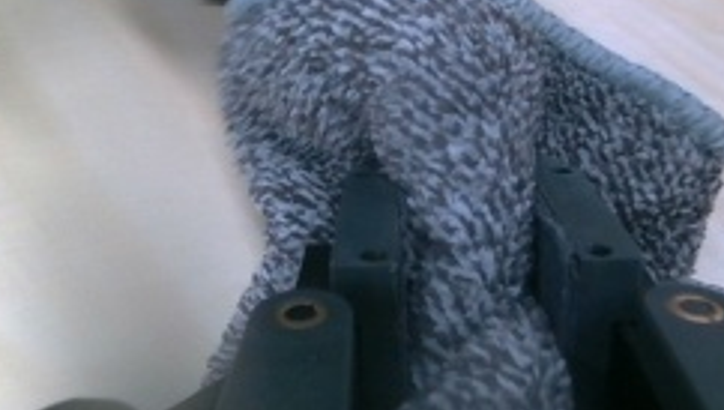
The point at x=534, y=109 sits 9.0cm from the camera.
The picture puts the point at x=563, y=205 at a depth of 8.3cm.
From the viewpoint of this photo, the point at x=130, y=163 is 14.4cm away.
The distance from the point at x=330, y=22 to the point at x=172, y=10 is 7.8cm.
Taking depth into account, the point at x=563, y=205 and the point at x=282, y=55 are 4.4cm apart.
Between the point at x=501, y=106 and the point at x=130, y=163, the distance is 9.0cm.
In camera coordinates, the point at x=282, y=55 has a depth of 9.3cm.
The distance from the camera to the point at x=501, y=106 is 8.6cm.
